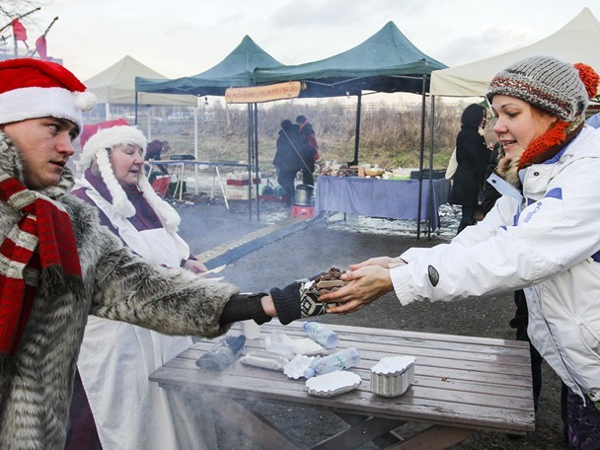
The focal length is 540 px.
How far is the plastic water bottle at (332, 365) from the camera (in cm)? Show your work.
Edges: (304, 372), (360, 358)
True span ≈ 27.9 cm
Apparent span = √((360 − 304)² + (372 − 358)²) = 58 px
Depth = focal length × true span ÷ apparent span = 540 × 27.9 ÷ 58 = 259.8 cm
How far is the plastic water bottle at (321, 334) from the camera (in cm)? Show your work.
Edges: (304, 322), (337, 345)
True span ≈ 21.9 cm
Apparent span = √((337 − 304)² + (345 − 322)²) = 40 px
Depth = focal length × true span ÷ apparent span = 540 × 21.9 ÷ 40 = 295.6 cm
